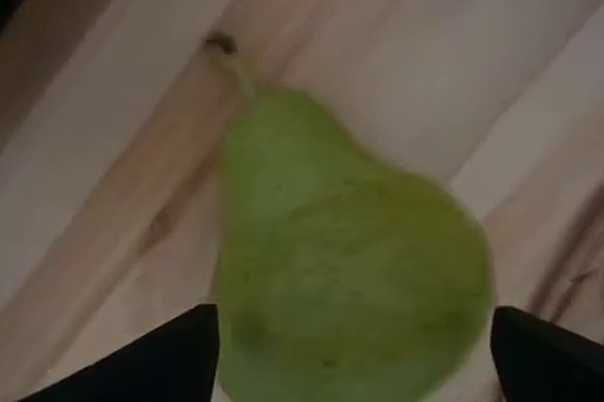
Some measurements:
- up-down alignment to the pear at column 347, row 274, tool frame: 0.5 in up
